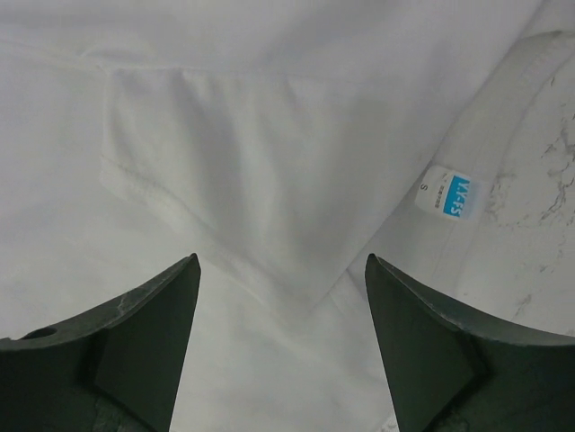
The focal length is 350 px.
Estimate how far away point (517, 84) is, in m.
0.178
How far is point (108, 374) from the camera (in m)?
0.074
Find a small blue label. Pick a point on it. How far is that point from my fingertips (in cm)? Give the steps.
Where the fingertips would meet: pixel (281, 266), depth ≈ 14.9 cm
Small blue label: pixel (458, 193), depth ≈ 18.6 cm
Forward = object depth - fingertip depth = 18.6 - 14.9 = 3.7 cm
Right of the fingertips ≈ 9.4 cm
Down from the fingertips ≈ -3.3 cm
Straight-line distance = sqrt(forward^2 + right^2 + down^2) = sqrt(3.7^2 + 9.4^2 + (-3.3)^2) = 10.6 cm
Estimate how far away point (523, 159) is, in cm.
18.4
